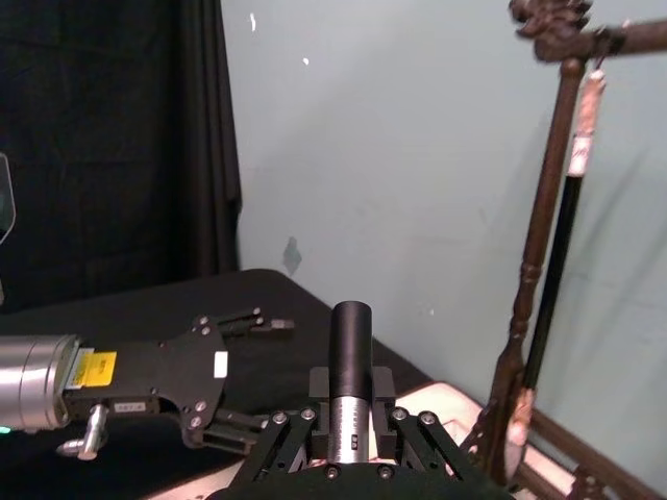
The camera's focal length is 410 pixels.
Query: Now find how far point (249, 433) is from point (53, 23). In centimetres, please.
Result: They're about 77.0cm apart.
Query: Which is at a greater distance from the camera, point (53, 23) or point (249, 433)?
Result: It's point (53, 23).
Query: How far would I have to move to get from point (280, 384) to point (651, 314) in a straight line? In centimetres, please.
Result: About 35.7cm apart.
Query: How far is it from point (178, 157) over to point (178, 85)? In centimetres, please.
Result: Somewhere around 14.4cm.
Query: Give me the range from the camera to point (280, 384). In centimetres, please.
Result: Estimated at 47.0cm.
Query: distance from camera to point (41, 65)? In centimetres, please.
Result: Maybe 68.3cm.
